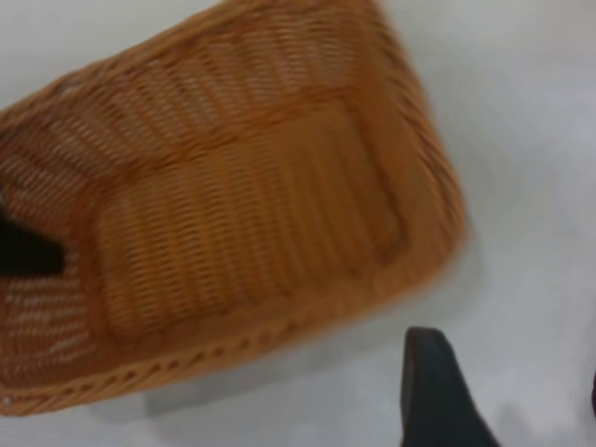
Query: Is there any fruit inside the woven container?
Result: No, there is no fruit inside it.
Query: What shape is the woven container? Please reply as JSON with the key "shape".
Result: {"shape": "rectangular with rounded corners"}
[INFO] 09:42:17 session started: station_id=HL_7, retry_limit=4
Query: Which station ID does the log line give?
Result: The log line gives the station ID as HL_7.
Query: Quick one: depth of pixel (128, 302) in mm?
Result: 376 mm.
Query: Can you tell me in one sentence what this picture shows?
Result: An empty brown woven basket sits on a pale surface, with dark, blurry parts that look like a gripper's at the edges of the view.
